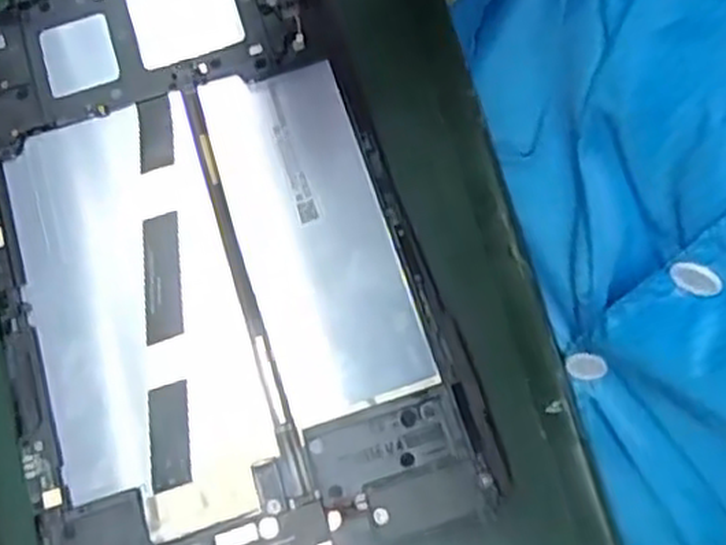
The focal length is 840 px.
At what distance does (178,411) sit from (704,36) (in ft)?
0.720

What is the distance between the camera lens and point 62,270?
307 millimetres

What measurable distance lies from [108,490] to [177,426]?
0.030 m

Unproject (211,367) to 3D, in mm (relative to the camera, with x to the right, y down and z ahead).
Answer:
(-53, 32, 299)

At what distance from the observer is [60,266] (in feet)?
1.006

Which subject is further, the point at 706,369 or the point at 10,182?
the point at 706,369

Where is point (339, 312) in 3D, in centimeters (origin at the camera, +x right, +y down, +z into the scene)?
(-0.9, 1.3, 30.0)

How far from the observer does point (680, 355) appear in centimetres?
35.7

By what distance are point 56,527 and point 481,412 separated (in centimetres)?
14.8

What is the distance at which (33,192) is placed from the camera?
0.313 meters

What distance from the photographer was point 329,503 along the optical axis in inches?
11.35

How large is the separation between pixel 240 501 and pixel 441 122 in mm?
160

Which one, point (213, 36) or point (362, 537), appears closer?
point (362, 537)

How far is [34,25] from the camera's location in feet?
1.074

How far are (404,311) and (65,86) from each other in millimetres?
159

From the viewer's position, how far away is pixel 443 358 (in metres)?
0.300

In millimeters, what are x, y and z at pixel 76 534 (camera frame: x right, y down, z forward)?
(-96, 86, 289)

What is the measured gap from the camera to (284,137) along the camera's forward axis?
31.8 cm

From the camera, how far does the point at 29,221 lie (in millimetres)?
311

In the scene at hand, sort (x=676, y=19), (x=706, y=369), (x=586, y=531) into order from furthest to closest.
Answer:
(x=706, y=369) > (x=586, y=531) > (x=676, y=19)

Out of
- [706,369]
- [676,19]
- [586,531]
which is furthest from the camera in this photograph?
[706,369]

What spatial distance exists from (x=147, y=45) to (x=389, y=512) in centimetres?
19.7
